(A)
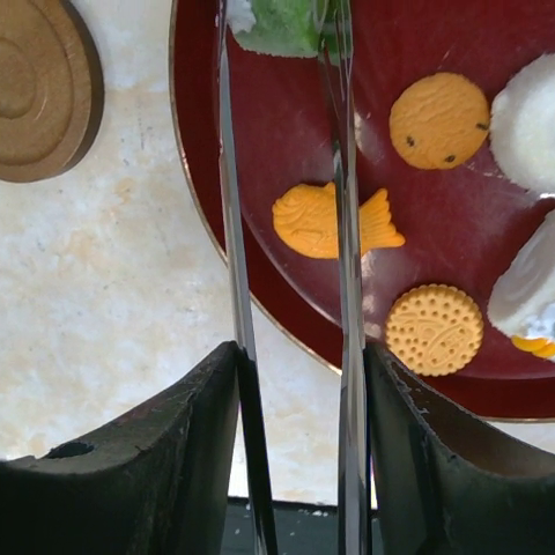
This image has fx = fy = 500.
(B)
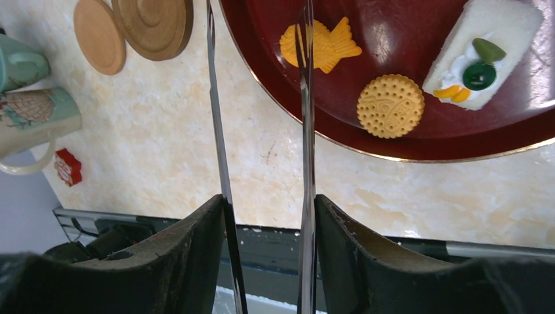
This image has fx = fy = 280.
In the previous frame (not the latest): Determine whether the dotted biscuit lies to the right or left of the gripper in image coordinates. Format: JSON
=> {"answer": "right"}
